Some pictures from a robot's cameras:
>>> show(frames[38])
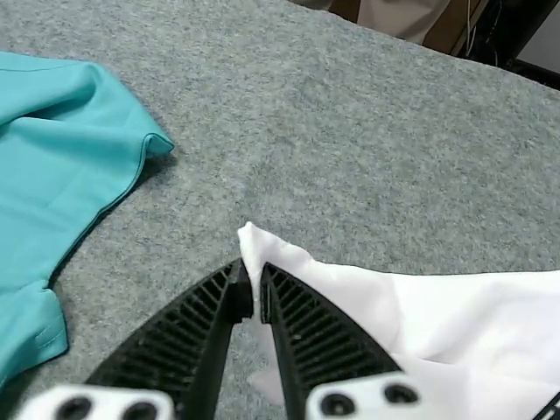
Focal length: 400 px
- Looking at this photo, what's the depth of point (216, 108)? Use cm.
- 32.0 cm.
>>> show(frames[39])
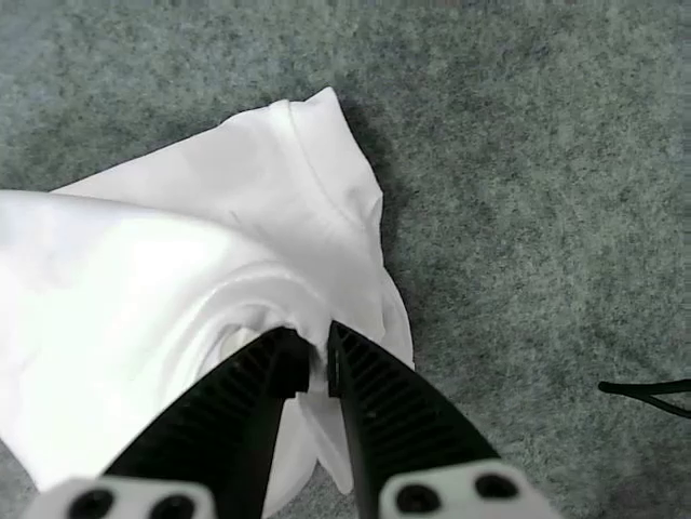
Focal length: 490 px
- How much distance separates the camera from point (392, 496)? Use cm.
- 7.1 cm.
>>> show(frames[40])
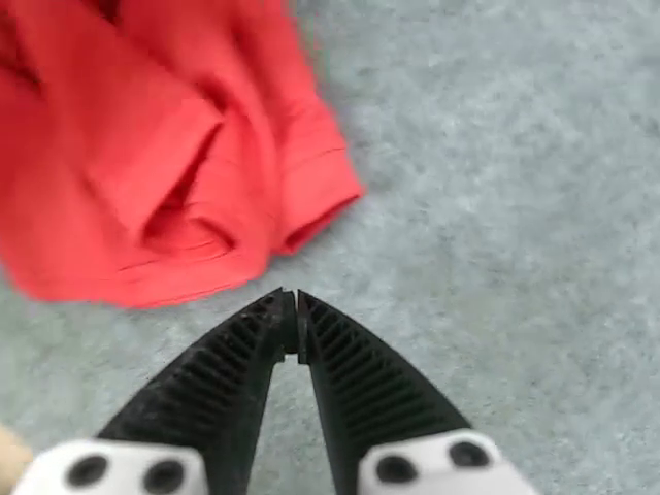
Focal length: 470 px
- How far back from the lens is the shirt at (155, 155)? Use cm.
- 18.8 cm.
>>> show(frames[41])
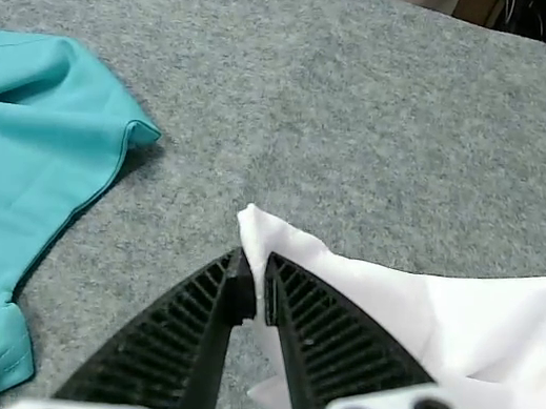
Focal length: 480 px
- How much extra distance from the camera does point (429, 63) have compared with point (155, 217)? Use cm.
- 7.8 cm.
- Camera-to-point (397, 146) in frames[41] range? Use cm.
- 31.1 cm.
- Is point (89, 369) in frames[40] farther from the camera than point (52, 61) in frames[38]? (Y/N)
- N.
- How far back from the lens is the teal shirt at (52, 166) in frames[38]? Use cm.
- 27.2 cm.
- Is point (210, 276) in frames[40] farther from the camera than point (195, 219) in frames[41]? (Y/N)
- N.
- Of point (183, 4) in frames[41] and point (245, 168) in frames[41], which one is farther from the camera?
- Point (183, 4) in frames[41].
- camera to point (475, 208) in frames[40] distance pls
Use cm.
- 22.9 cm.
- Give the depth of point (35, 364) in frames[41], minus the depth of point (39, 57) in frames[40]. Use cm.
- 6.0 cm.
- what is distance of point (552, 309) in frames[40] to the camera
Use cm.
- 25.2 cm.
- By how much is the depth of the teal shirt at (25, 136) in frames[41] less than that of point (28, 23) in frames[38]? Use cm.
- 7.5 cm.
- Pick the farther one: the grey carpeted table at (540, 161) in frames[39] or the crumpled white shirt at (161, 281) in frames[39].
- The grey carpeted table.
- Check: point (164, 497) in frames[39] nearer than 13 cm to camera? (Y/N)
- Y.
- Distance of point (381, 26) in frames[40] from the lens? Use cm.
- 19.8 cm.
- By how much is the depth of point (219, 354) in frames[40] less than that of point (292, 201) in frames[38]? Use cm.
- 17.4 cm.
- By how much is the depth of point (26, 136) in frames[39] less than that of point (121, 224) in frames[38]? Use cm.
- 5.7 cm.
